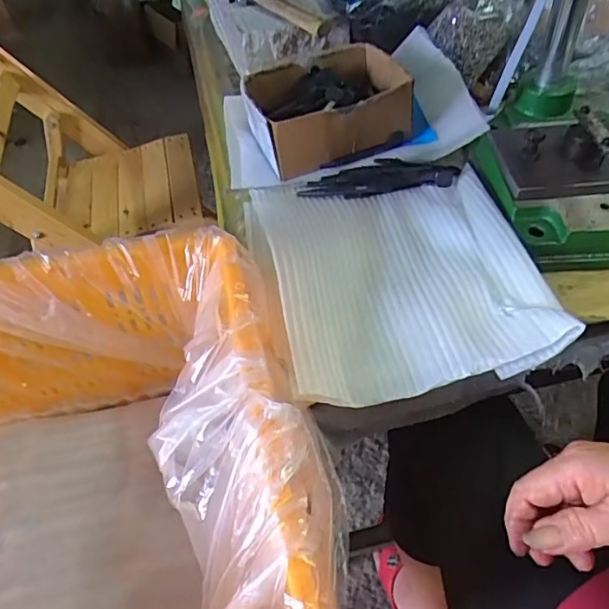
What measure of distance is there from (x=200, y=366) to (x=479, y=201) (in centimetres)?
28.8

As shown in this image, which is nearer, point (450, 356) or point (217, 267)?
point (450, 356)

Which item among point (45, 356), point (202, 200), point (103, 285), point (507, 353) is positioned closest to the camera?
point (507, 353)

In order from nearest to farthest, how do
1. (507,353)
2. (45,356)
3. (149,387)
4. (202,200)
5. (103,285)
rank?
(507,353) < (103,285) < (45,356) < (149,387) < (202,200)

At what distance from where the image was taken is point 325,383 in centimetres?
39.3

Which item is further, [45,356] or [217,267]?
[45,356]

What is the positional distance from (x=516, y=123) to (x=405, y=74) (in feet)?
0.390

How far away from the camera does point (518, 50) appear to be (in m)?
0.508

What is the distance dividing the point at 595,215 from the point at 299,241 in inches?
9.80

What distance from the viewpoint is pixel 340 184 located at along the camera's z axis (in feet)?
1.814

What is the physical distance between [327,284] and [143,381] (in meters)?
0.264

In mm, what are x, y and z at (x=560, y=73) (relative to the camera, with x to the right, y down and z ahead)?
(251, -227, 536)

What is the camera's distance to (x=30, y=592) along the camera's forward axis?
46.0 centimetres

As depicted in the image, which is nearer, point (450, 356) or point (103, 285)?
point (450, 356)

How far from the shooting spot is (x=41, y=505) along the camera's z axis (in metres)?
0.514

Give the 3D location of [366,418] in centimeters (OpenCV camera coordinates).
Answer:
(4.6, 8.4, 40.6)

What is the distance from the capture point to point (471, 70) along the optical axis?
1.937 ft

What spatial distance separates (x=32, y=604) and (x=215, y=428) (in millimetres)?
247

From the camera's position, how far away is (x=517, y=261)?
44.3 cm

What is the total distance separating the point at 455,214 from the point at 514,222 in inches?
2.01

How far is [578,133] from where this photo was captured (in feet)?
1.579

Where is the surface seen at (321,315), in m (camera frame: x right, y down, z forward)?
(0.013, 0.009, 0.437)

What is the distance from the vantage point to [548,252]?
18.12 inches
